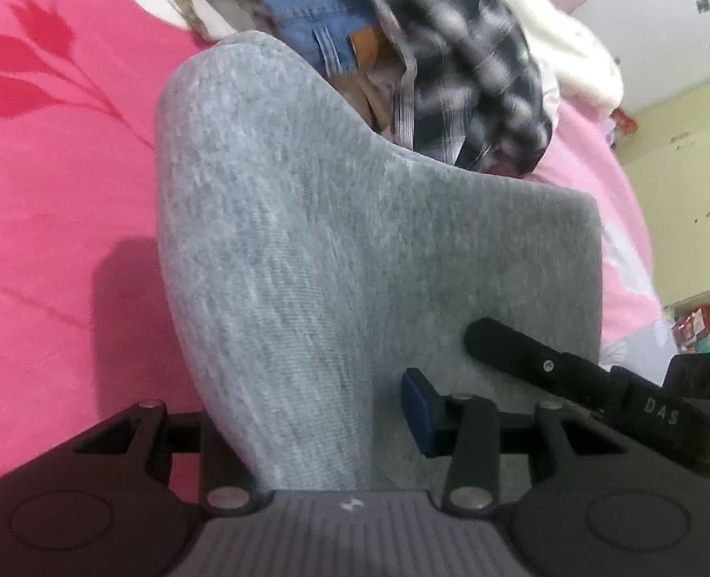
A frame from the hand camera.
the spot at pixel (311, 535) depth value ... 0.052 m
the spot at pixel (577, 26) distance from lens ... 0.516 m
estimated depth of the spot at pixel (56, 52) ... 0.187 m
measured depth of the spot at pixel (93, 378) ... 0.170 m
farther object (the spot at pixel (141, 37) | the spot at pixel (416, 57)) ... the spot at pixel (416, 57)
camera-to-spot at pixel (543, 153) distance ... 0.398 m
